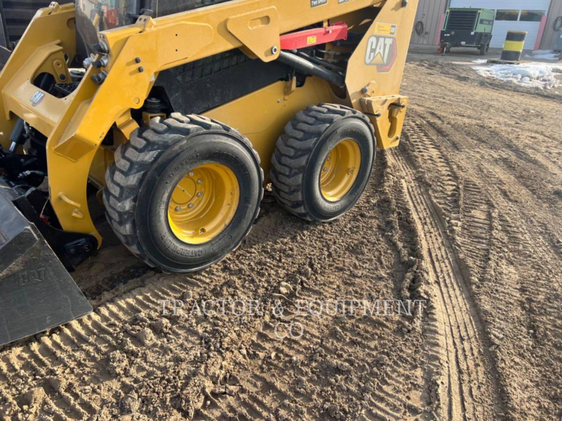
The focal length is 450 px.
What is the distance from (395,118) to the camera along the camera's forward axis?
467 centimetres

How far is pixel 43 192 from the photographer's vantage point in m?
3.23

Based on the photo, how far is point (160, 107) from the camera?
3225 millimetres

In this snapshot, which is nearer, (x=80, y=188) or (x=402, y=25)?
(x=80, y=188)

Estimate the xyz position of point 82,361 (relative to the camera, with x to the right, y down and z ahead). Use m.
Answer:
(-1.12, 0.86, 2.56)

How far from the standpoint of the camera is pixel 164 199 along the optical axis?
2920 millimetres

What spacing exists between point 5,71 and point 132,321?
8.08ft

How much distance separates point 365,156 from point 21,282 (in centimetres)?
297

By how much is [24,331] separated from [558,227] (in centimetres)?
456

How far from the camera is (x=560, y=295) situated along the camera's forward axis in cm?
341

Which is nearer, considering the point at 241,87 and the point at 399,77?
the point at 241,87

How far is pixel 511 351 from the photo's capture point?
2.87 meters

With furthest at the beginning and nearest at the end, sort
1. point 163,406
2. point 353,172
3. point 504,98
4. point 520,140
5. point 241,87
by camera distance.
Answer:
point 504,98 → point 520,140 → point 353,172 → point 241,87 → point 163,406

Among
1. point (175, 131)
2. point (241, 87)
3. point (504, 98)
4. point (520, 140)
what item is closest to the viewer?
point (175, 131)

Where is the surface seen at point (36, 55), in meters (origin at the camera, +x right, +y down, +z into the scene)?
(-2.08, -1.32, 3.85)

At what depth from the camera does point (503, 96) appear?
9.62 meters

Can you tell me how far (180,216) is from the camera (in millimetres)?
3346

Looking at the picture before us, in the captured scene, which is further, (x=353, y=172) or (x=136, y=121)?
(x=353, y=172)

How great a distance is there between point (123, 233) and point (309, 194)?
62.6 inches

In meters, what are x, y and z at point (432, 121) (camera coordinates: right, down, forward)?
(2.45, -1.45, 7.32)

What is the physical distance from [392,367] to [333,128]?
1.94m

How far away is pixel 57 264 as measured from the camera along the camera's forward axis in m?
2.57

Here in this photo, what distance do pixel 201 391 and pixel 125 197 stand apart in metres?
1.24
